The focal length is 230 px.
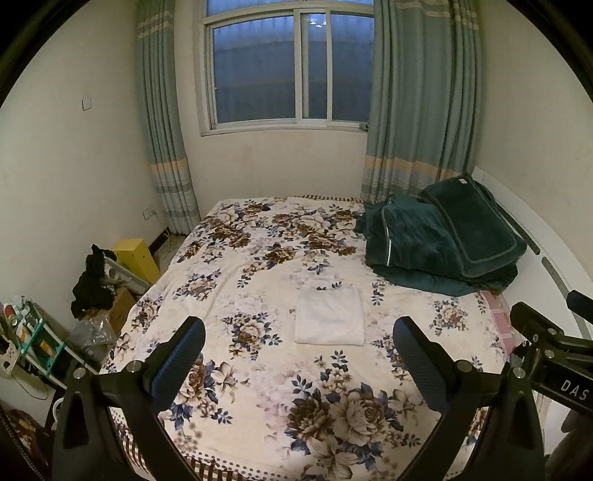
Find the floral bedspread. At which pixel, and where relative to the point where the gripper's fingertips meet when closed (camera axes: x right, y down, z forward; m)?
(259, 259), offset (-0.223, 0.016, 1.042)

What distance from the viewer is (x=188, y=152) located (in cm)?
183.3

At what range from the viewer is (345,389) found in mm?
668

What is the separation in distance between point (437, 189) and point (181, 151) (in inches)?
83.68

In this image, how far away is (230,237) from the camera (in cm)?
132.5

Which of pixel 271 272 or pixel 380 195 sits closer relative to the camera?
pixel 271 272

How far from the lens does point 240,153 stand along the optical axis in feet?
5.899

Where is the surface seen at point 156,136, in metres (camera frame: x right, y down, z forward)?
(-1.326, -1.031, 1.576)

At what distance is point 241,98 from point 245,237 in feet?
4.359

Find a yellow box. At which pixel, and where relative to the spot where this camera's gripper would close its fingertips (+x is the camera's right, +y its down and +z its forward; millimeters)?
[136,259], offset (-1326, 44, 1344)

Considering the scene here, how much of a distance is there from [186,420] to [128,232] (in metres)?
1.815

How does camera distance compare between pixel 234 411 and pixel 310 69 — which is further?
pixel 310 69

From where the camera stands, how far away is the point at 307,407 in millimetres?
613

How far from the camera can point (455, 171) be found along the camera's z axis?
1.525 metres

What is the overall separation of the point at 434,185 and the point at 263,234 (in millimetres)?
1186

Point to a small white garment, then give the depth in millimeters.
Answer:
(329, 315), 858 millimeters

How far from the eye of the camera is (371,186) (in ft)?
5.673

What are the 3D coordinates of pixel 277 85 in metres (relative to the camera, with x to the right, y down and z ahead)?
(-0.210, -1.392, 1.556)

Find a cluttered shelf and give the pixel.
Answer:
(26, 333)

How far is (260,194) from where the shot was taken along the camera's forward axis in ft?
6.555

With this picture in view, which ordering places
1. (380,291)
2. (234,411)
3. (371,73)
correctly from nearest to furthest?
(234,411) < (380,291) < (371,73)
